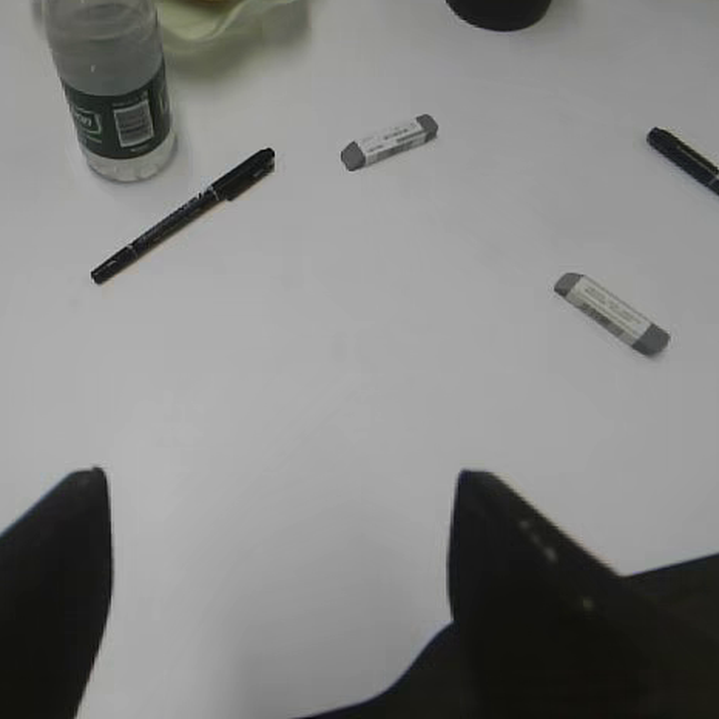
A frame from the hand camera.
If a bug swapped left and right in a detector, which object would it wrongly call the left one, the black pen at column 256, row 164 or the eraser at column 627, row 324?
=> The eraser
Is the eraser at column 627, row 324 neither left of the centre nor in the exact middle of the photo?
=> Yes
